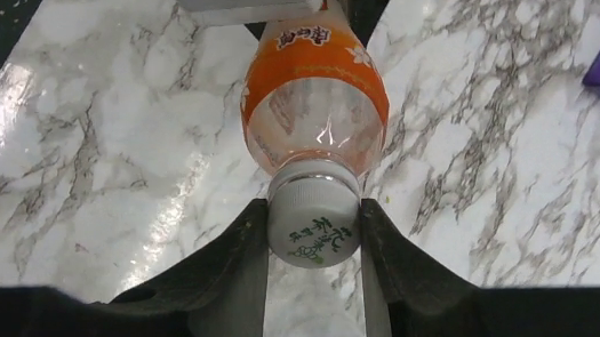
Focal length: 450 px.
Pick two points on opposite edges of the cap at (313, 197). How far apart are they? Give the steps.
Actual size ≈ 3.6 cm
Opposite edges: (313, 160), (313, 267)
Size in the image = 267 - 160 = 107 px
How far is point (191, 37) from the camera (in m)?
0.36
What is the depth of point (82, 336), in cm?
4.4
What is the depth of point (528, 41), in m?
0.47
